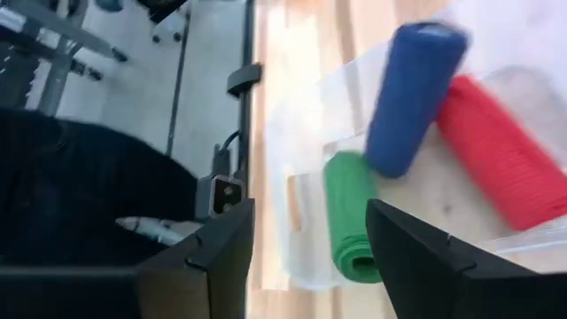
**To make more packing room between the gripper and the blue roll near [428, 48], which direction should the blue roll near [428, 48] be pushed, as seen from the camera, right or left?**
Right.

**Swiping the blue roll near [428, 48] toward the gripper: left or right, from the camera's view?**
Left.

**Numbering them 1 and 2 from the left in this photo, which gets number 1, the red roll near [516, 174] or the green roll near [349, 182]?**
The green roll.

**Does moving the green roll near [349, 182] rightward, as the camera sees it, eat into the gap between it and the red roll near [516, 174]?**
Yes.

